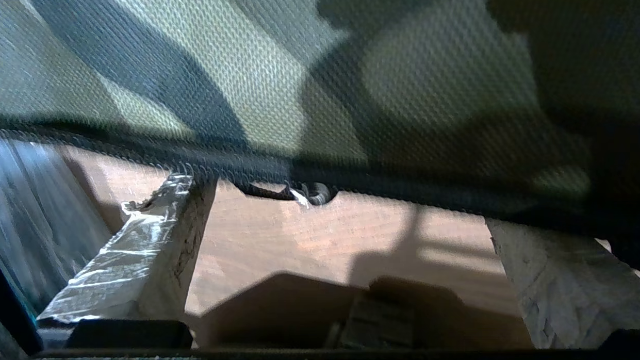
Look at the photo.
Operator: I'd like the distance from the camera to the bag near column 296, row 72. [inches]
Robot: 3.1 in
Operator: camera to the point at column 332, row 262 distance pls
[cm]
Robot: 33.5 cm
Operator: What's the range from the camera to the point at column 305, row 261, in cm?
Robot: 34.7 cm
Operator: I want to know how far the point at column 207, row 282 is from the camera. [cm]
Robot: 42.3 cm
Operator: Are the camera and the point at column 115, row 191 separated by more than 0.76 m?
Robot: nope
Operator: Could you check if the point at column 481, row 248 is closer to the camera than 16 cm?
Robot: nope
